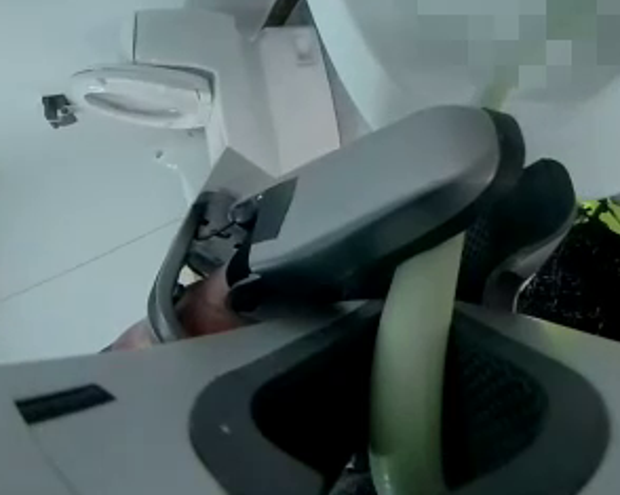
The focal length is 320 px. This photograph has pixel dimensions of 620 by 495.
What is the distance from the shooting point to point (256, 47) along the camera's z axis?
3.321ft

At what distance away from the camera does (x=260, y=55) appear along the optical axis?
1.02 m

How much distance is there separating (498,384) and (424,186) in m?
0.05

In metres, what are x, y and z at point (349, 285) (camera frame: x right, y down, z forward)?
(0.012, 0.012, 0.100)

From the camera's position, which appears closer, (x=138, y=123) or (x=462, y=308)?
(x=462, y=308)

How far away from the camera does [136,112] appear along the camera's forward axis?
3.742ft

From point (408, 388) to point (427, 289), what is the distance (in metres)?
0.03

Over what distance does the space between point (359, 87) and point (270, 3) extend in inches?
48.94

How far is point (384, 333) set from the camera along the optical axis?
0.316 ft

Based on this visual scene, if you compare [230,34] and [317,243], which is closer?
[317,243]

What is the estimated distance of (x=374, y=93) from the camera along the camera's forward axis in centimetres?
21.7

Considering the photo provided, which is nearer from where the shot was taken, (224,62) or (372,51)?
(372,51)

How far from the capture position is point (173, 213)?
2906mm

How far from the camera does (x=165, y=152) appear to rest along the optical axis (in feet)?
7.32

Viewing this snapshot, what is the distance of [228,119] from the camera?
0.96 m

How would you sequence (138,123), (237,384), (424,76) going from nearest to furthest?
(237,384), (424,76), (138,123)

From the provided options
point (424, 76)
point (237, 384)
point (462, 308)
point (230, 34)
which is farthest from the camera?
point (230, 34)

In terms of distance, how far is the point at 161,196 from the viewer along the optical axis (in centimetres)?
284.2

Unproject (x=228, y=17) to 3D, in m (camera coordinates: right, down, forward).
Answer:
(-0.318, -0.728, 0.906)

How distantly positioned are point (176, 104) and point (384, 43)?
1016 millimetres

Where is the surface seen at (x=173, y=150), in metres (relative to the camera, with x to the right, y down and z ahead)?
(-0.995, -0.637, 2.250)

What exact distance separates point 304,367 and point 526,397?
5.2cm

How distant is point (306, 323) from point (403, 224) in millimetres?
41
